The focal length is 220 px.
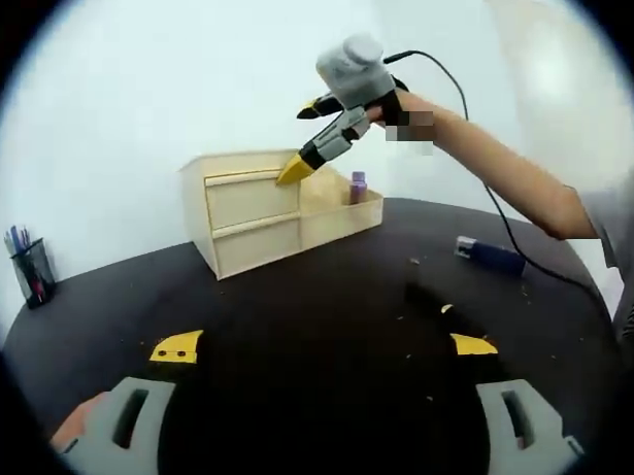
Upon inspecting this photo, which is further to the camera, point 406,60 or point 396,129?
point 406,60

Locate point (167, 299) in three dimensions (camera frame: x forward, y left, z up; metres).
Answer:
(0.195, 0.167, -0.068)

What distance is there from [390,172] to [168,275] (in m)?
0.805

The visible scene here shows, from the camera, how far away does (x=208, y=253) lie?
258 millimetres

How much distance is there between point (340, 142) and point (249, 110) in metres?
0.312

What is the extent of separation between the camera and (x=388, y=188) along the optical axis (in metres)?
0.824

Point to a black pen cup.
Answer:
(31, 270)

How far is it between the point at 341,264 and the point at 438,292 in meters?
0.126

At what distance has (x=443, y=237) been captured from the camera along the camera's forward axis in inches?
13.96

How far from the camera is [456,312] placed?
16.1 cm

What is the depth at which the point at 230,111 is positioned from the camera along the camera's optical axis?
1.239ft

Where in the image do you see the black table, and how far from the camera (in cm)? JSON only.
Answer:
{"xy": [328, 301], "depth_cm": 20.1}

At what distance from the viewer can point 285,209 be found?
28.8cm

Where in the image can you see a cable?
[503, 213]

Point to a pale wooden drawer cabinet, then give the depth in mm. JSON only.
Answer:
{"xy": [254, 210], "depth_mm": 257}

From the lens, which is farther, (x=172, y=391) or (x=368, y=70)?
(x=368, y=70)

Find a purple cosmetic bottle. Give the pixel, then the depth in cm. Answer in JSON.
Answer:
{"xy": [358, 187], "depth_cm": 42.1}

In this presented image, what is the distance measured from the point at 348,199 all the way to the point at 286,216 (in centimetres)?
19.4

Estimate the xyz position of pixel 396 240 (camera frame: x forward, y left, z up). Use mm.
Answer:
(353, -134, -5)

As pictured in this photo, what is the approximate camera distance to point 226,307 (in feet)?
0.625

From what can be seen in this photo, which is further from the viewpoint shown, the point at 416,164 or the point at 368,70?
the point at 416,164

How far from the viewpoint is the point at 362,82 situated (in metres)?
0.170

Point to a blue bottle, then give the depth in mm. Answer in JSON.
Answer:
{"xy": [489, 255], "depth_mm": 240}
